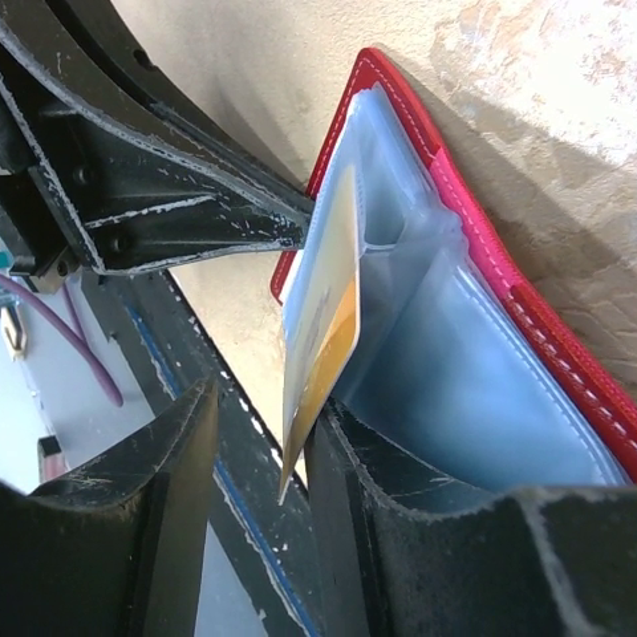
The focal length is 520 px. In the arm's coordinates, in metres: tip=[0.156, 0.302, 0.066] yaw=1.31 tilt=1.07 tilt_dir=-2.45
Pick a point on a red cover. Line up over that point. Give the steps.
Red cover: pixel (627, 430)
Going straight down, the gripper lands at: (388, 349)
Gap right in the picture ≈ 0.075 m
Gap up in the picture ≈ 0.009 m, after correcting for the viewing angle (in raw pixels, the point is below the landing spot)
Picture right, in the arm's axes = (cos(yaw), sin(yaw)) = (cos(1.31), sin(1.31)) = (0.258, 0.966)
Picture up, in the arm's axes = (-sin(yaw), cos(yaw)) = (-0.966, 0.258)
Move = gap right × picture right + gap up × picture up = 0.075 × (0.258, 0.966) + 0.009 × (-0.966, 0.258) = (0.011, 0.075) m
Target = tip + move = (0.156, 0.302) + (0.011, 0.075) = (0.167, 0.377) m
Distance to move = √(0.011² + 0.075²) = 0.076 m
Lined up before moving (within 0.02 m)? 0.076 ≥ 0.02, so no
